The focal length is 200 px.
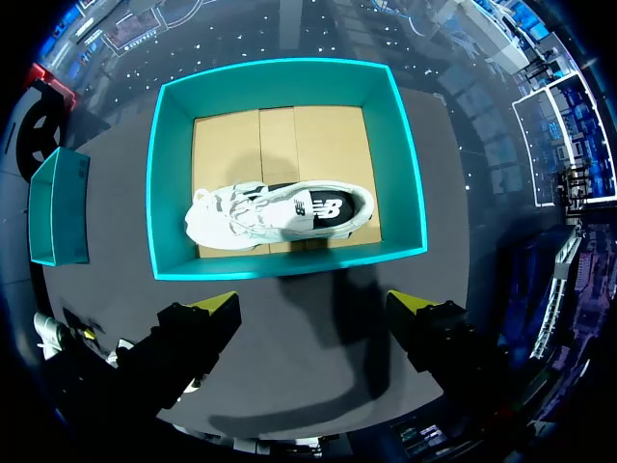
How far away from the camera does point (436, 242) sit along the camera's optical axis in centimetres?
40.2

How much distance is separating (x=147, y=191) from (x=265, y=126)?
0.24 m

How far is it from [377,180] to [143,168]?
504 millimetres

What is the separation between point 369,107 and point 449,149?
0.25 metres

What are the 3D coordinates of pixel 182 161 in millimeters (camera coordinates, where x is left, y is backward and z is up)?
(235, -304, 110)

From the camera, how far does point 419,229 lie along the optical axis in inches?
9.90

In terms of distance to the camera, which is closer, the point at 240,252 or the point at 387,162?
the point at 387,162

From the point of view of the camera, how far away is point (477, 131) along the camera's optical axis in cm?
43.6

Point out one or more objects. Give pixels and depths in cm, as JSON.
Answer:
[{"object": "white shoe", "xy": [280, 214], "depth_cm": 26.7}]

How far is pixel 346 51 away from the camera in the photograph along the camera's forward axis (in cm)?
38.4

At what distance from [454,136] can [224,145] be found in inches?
22.18

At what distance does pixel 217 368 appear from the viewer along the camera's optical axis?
34.0 cm

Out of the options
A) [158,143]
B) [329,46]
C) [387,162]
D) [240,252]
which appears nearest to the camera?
[158,143]

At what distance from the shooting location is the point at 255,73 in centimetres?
24.6

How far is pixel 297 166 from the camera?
0.36 metres

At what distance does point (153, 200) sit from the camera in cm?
21.5

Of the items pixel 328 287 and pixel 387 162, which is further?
pixel 328 287

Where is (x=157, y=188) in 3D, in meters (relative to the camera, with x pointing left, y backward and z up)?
(0.218, -0.224, 0.048)
